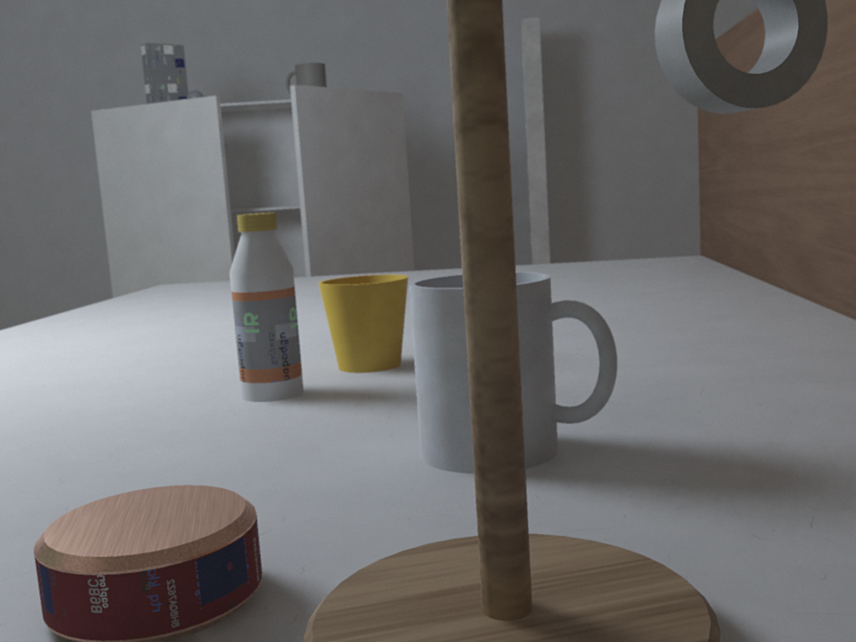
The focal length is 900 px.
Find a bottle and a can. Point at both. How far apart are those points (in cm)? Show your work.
Bottle: pixel (265, 313), depth ~ 69.2 cm
Can: pixel (148, 564), depth ~ 31.9 cm
Difference in the image plane ~ 9.6 cm
Depth difference = 69.2 - 31.9 = 37.3 cm
Total distance = sqrt(difference in the image plane**2 + depth difference**2) = sqrt(9.6**2 + 37.3**2) = 38.5 cm
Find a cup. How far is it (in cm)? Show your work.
Position in the image: (366, 320)
Edge pixels: (328, 326), (403, 321)
Size in the image = sqrt((403 - 328)**2 + (326 - 321)**2) = 75 px
Physical size ~ 6.6 cm
Distance from the camera = focal length * physical size / size in the image = 900 * 6.6 / 75 = 79.2 cm
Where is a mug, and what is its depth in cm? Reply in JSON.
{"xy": [537, 369], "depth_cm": 49.6}
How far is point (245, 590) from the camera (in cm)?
34.7
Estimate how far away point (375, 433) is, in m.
0.59
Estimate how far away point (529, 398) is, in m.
0.49
